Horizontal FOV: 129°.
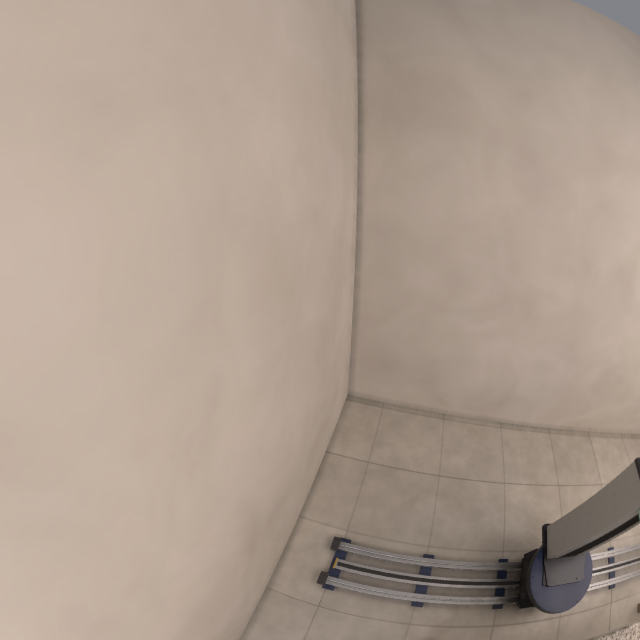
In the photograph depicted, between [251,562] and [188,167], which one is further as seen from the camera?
[251,562]

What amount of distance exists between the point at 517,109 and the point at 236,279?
130.7cm

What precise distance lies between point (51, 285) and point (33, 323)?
3.9cm

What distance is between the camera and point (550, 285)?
110.7cm

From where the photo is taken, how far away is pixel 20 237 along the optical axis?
0.443ft

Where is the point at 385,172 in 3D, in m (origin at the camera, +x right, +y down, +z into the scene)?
(0.295, -0.665, 1.141)

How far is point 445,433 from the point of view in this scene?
65.81 inches

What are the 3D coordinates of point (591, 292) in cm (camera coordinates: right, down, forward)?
(143.9, -14.6, 101.4)

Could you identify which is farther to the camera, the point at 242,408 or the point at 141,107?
the point at 242,408

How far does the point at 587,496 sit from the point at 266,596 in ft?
6.74

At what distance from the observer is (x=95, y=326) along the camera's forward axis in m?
0.23

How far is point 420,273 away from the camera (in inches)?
53.18

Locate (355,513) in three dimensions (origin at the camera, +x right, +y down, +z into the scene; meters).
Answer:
(0.191, 1.041, 1.278)

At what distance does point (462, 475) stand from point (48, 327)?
1901mm

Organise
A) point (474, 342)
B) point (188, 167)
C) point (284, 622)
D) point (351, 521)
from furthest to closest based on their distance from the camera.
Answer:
point (474, 342)
point (351, 521)
point (284, 622)
point (188, 167)

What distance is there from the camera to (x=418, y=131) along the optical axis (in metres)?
0.99

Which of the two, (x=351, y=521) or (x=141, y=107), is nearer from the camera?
(x=141, y=107)

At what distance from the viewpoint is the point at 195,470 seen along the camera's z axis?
1.411ft

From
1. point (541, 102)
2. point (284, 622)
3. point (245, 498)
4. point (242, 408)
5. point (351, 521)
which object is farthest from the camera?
point (351, 521)

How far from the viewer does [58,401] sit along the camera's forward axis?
191 mm

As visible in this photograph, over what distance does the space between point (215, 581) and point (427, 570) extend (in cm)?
107.4

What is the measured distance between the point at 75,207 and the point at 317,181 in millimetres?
677

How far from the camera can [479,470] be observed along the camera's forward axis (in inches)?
55.31
